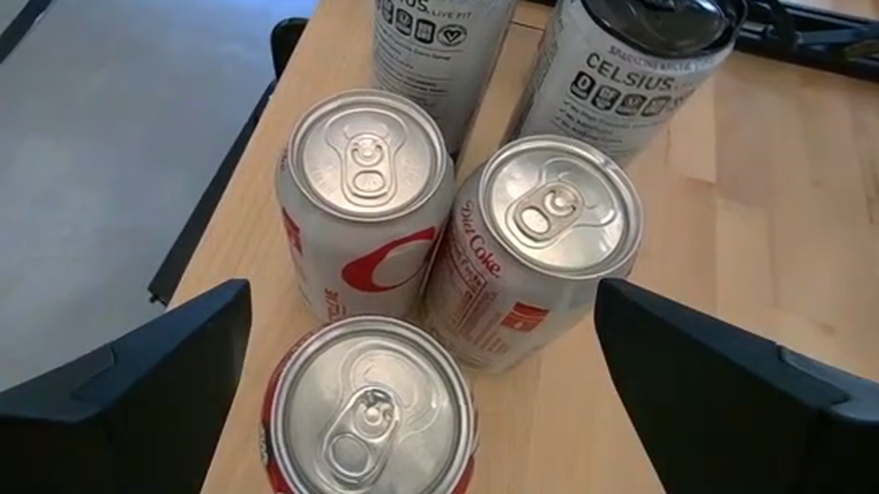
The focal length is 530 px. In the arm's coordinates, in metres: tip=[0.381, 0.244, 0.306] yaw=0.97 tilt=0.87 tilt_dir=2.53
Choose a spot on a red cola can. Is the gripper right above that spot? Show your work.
Red cola can: pixel (367, 415)
Where the gripper would land: (403, 353)
Error right in the image ~ -0.010 m
Error up in the image ~ -0.016 m
Image right, in the arm's axes = (cos(yaw), sin(yaw)) = (cos(0.97), sin(0.97)) = (0.565, 0.825)
Image up, in the arm's axes = (-sin(yaw), cos(yaw)) = (-0.825, 0.565)
Move = error right * image right + error up * image up = -0.010 * (0.565, 0.825) + (-0.016) * (-0.825, 0.565) = (0.008, -0.017) m
Goal = tip + move = (0.381, 0.244) + (0.008, -0.017) = (0.389, 0.227) m
Distance to move = sqrt(0.008**2 + (-0.017)**2) = 0.019 m
Lined up (within 0.02 m)? 0.019 < 0.02, so yes
